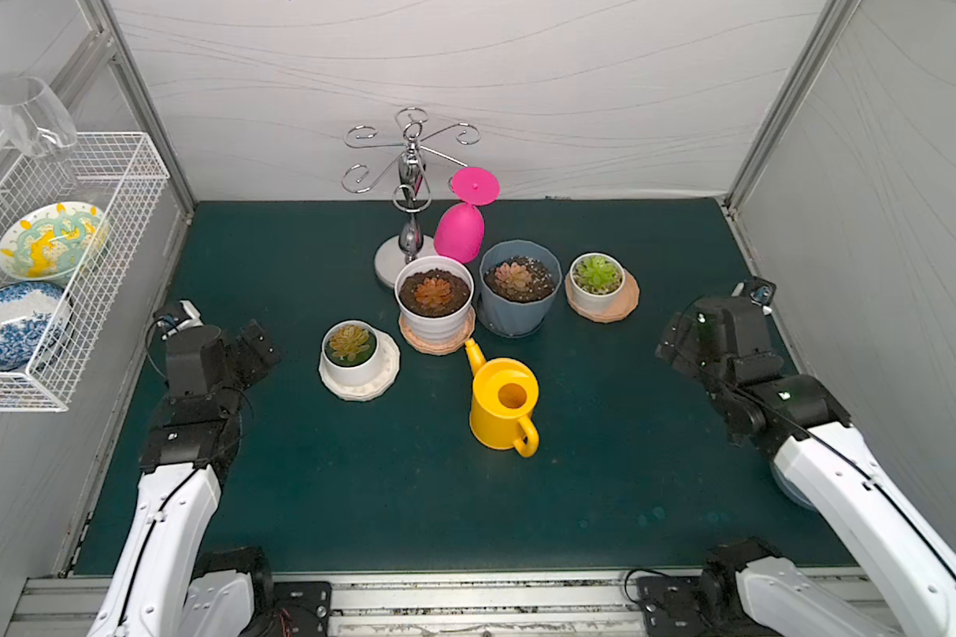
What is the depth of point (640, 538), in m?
0.821
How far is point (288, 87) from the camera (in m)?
1.056
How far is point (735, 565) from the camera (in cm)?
65.1
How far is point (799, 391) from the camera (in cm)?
55.2
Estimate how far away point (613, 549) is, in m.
0.805
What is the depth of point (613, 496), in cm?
85.4
